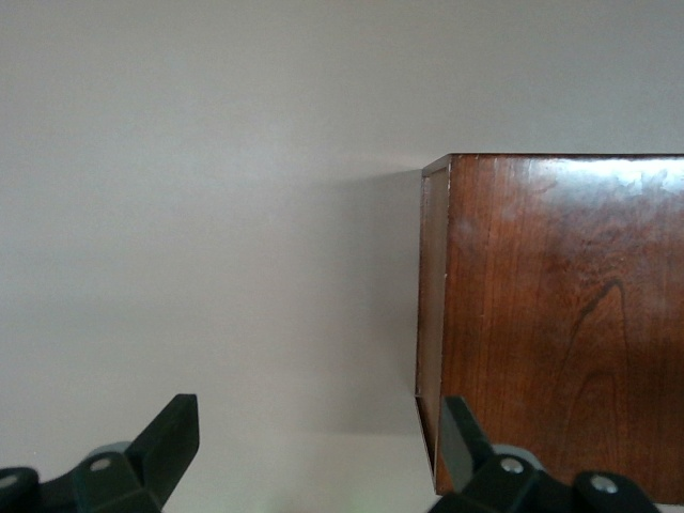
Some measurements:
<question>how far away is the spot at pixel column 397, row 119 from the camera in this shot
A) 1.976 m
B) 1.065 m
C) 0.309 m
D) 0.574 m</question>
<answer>D</answer>
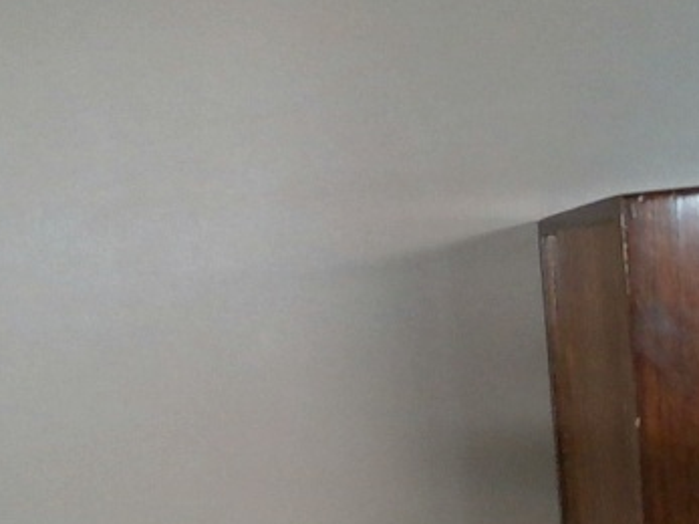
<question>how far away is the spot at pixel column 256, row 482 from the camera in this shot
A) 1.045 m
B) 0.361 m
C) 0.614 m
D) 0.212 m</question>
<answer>C</answer>
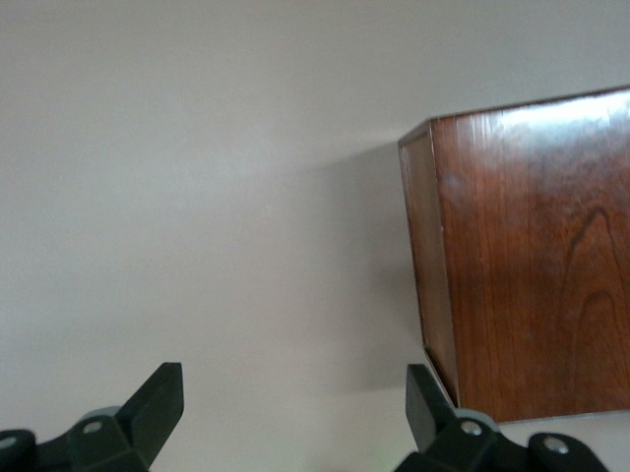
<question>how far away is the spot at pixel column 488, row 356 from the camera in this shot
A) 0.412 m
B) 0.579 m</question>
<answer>A</answer>
